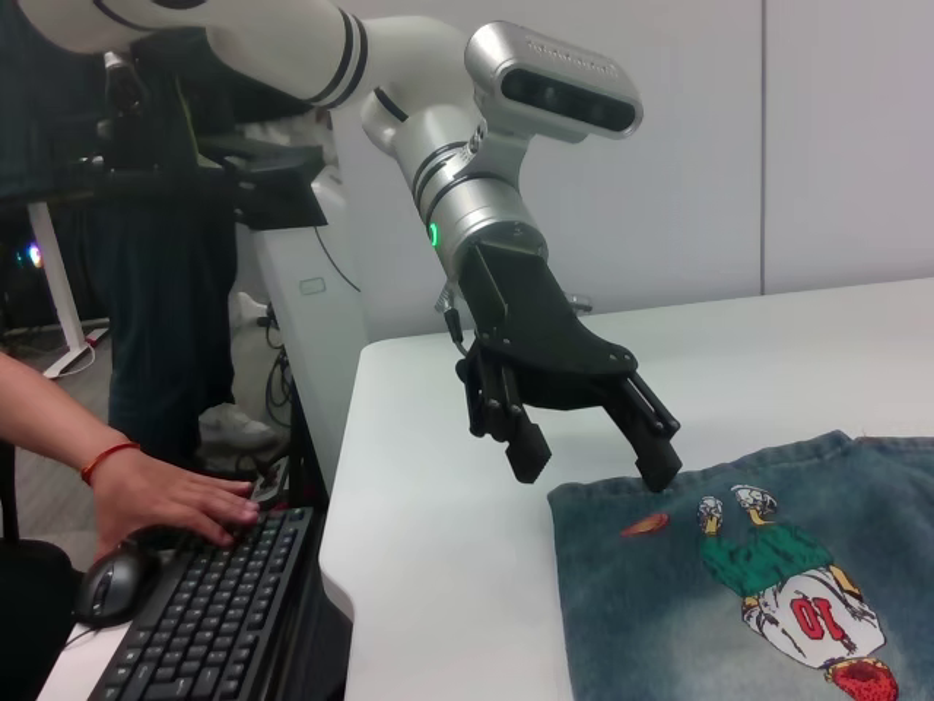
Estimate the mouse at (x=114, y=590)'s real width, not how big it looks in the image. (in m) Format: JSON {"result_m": 0.062}
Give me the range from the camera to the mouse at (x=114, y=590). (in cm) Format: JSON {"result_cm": 79.7}
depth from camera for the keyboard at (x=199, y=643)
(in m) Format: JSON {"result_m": 0.726}
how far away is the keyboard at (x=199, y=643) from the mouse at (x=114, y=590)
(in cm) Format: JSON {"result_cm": 12.3}
